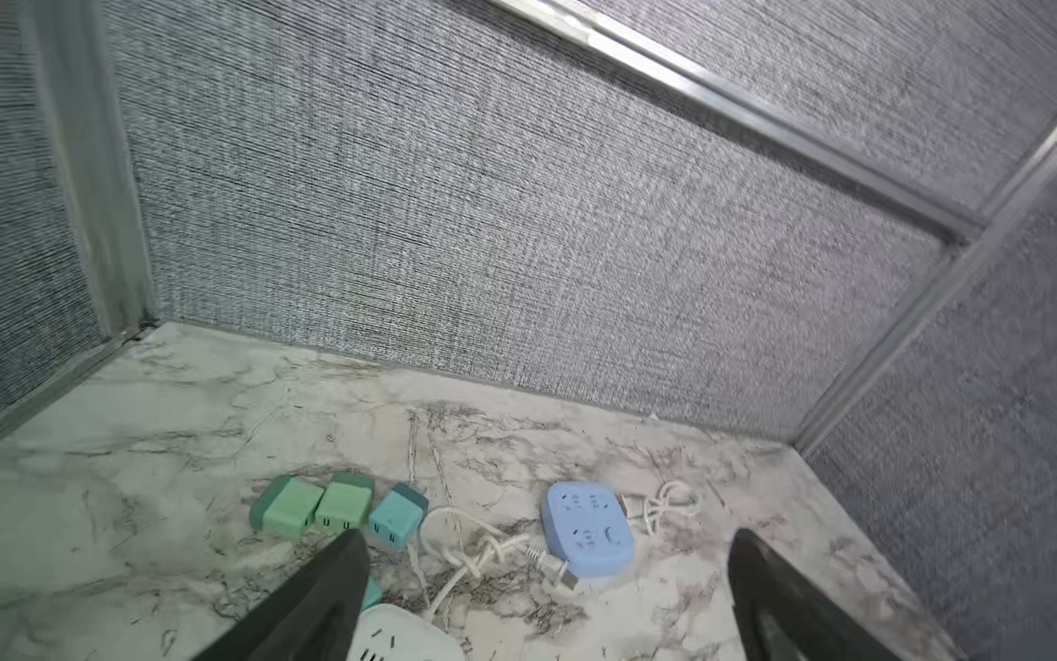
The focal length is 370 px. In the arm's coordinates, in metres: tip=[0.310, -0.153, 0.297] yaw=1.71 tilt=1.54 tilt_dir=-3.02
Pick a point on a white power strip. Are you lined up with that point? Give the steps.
White power strip: pixel (394, 634)
Going straight down, the gripper lands: below the picture
Error right in the picture: about -0.025 m
Error up in the picture: about 0.084 m
Picture right, in the arm's axes = (cos(yaw), sin(yaw)) = (cos(1.71), sin(1.71)) = (-0.139, 0.990)
Picture up, in the arm's axes = (-sin(yaw), cos(yaw)) = (-0.990, -0.139)
Move = error right * picture right + error up * picture up = -0.025 * (-0.139, 0.990) + 0.084 * (-0.990, -0.139) = (-0.080, -0.036) m
New position = tip + move = (0.310, -0.153) + (-0.080, -0.036) = (0.230, -0.189) m
Length of the move = sqrt((-0.080)^2 + (-0.036)^2) = 0.088 m
Lined up (within 0.02 m)? 0.088 >= 0.02, so no
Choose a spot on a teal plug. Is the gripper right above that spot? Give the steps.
Teal plug: pixel (398, 515)
Going straight down, the gripper lands: below the picture
Error right in the picture: about -0.051 m
Error up in the picture: about 0.177 m
Picture right, in the arm's axes = (cos(yaw), sin(yaw)) = (cos(1.71), sin(1.71)) = (-0.139, 0.990)
Picture up, in the arm's axes = (-sin(yaw), cos(yaw)) = (-0.990, -0.139)
Move = error right * picture right + error up * picture up = -0.051 * (-0.139, 0.990) + 0.177 * (-0.990, -0.139) = (-0.168, -0.075) m
New position = tip + move = (0.310, -0.153) + (-0.168, -0.075) = (0.142, -0.228) m
Length of the move = sqrt((-0.168)^2 + (-0.075)^2) = 0.184 m
Lined up (within 0.02 m)? 0.184 >= 0.02, so no
